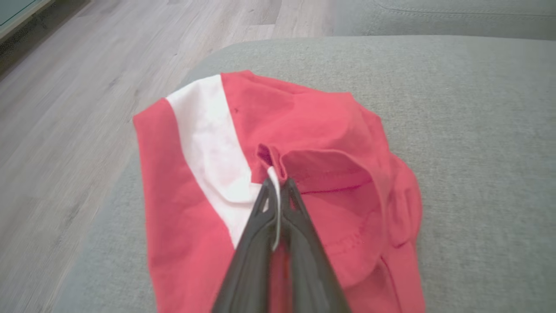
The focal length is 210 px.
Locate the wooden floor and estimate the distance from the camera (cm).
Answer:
[65,109], 85.9 cm

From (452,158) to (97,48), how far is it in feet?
5.124

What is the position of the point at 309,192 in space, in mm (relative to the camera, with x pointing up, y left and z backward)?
(-15, -18, -118)

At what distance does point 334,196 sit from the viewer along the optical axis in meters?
0.118

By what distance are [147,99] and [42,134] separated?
458 mm

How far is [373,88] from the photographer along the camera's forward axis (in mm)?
185

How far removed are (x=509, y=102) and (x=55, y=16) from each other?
2.514m

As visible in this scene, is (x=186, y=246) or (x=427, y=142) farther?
(x=427, y=142)

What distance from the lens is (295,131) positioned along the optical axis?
11.9 centimetres

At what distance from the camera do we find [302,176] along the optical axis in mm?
114

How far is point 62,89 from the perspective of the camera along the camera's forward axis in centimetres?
93.9

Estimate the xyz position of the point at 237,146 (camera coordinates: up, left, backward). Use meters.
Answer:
(0.011, 0.024, -0.126)

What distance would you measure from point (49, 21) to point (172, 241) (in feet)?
7.740

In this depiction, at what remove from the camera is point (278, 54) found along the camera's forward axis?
242mm

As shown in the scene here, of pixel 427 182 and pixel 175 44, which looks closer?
pixel 427 182

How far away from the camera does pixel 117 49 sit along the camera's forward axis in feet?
3.438

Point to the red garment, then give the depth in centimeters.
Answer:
[330, 126], 11.4 centimeters

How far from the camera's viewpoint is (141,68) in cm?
92.4

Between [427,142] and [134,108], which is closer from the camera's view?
[427,142]
